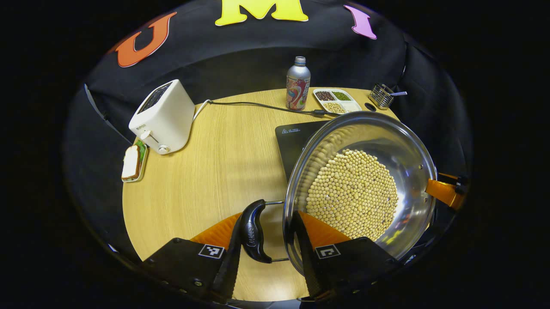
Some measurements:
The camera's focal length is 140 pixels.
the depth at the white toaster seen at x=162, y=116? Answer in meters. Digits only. 0.222
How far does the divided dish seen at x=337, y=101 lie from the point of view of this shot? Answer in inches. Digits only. 14.9
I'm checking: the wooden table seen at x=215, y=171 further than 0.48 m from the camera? Nope
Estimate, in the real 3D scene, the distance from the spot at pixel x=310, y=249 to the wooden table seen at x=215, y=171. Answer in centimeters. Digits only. 28.2
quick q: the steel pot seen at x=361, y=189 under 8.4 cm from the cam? Nope
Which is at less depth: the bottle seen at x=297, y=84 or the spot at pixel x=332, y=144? spot at pixel x=332, y=144
